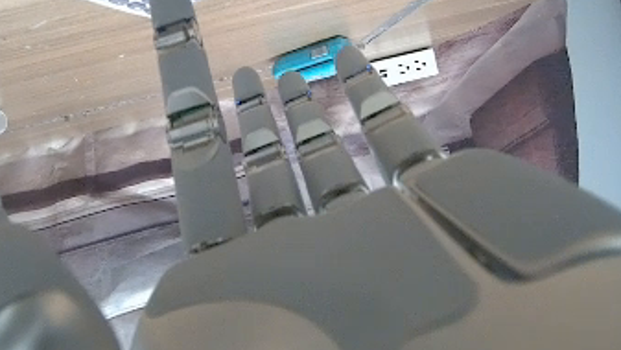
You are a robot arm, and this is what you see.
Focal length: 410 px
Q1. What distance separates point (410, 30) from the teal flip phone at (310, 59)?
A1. 158 millimeters

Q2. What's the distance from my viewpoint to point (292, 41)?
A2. 372 millimeters

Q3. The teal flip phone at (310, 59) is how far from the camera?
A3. 415 millimeters

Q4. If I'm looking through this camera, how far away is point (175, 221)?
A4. 749 millimeters

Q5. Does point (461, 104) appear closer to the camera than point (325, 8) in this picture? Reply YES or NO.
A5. NO

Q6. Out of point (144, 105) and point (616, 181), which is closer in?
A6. Point (144, 105)

